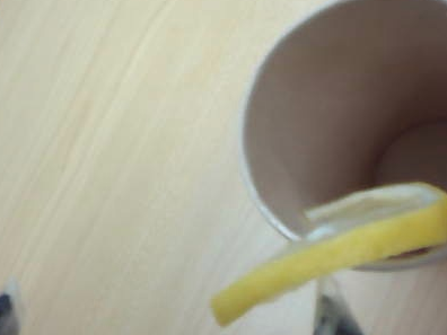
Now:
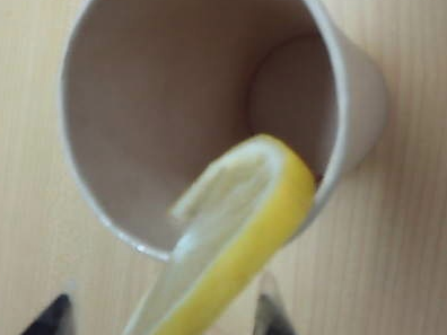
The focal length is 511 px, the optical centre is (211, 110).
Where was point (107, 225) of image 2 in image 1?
[254, 195]
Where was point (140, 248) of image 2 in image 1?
[275, 223]
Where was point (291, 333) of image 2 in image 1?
on the gripper
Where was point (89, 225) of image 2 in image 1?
[183, 226]
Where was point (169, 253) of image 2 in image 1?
[306, 232]
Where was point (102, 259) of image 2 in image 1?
[184, 261]
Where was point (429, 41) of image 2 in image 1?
out of view
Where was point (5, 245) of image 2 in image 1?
[99, 221]
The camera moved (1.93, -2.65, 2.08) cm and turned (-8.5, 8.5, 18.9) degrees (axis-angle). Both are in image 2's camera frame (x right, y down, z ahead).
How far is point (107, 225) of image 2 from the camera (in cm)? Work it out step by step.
In image 1: (254, 195)
Lens distortion: small
Corrected for the turn = (254, 195) rotated by (8.5, -8.5, -18.9) degrees = (192, 114)
Shift in y = 114 - 225 = -111 px
Pixels from centre = 114 - 110 = 4 px
Depth = (focal length * move down - pixels from centre * move ahead) / shift = (511 * (-2.65) - 4 * 2.08) / (-111) = (-1354.15 - 8.32) / (-111) = -1362.47 / (-111) = 12.3 cm
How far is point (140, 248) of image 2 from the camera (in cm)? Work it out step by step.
In image 1: (275, 223)
Lens distortion: small
Corrected for the turn = (275, 223) rotated by (8.5, -8.5, -18.9) degrees = (219, 132)
Shift in y = 132 - 248 = -116 px
Pixels from centre = 132 - 110 = 22 px
Depth = (focal length * move down - pixels from centre * move ahead) / shift = (511 * (-2.65) - 22 * 2.08) / (-116) = (-1354.15 - 45.76) / (-116) = -1399.91 / (-116) = 12.1 cm
